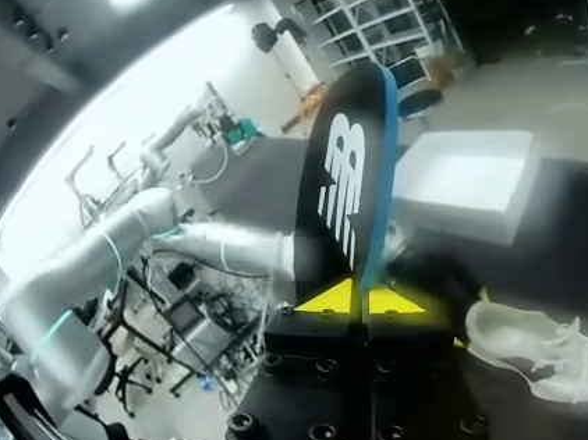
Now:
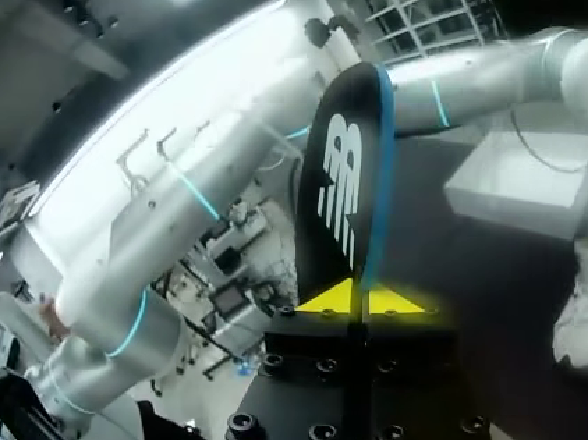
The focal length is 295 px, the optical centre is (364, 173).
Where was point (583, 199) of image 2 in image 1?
[521, 202]
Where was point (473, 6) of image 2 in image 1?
[419, 4]
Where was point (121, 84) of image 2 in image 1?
[73, 97]
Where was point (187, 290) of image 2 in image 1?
[147, 307]
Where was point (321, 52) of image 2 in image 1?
[267, 56]
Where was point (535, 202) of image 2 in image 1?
[468, 207]
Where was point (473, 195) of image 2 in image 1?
[405, 201]
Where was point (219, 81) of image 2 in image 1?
[167, 91]
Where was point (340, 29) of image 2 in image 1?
[287, 33]
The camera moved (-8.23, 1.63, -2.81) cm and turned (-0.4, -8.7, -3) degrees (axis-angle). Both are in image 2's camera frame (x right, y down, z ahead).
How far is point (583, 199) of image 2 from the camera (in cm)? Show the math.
In image 1: (521, 202)
Lens distortion: too large to triangulate
Depth by eye ≈ 55.1 cm
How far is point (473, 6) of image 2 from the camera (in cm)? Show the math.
In image 1: (419, 4)
Lens distortion: too large to triangulate
Depth by eye ≈ 299.1 cm
